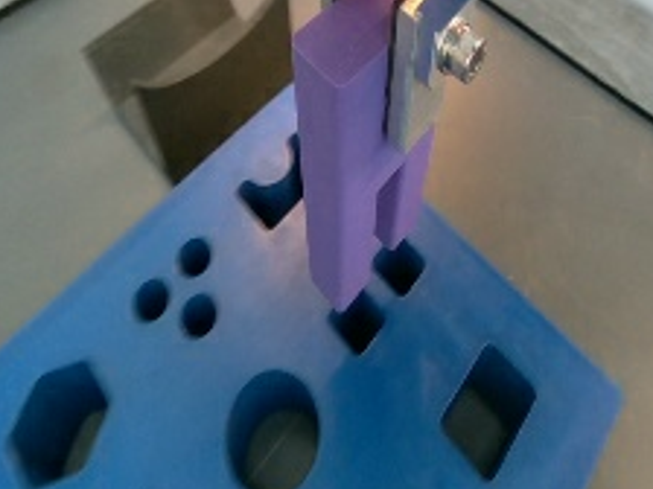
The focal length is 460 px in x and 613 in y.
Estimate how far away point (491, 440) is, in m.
0.25
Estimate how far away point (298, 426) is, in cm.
24.8
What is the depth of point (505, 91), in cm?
36.8
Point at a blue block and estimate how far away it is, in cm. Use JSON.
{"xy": [441, 408], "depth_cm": 20.8}
